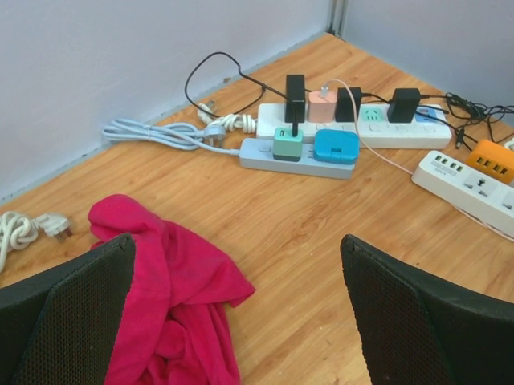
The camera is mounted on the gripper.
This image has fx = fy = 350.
How far does the grey power strip near (255, 156) sit from the gripper fingertips in inches? Answer in JSON.

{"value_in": 15.5}

If you want to line up with the red cloth near (173, 349), is it a left or a right move? Answer in JSON.

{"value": "left"}

How far in front of the end effector tip, along its axis, is the red cloth near (173, 349) in inches? Answer in JSON.

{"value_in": 1.1}

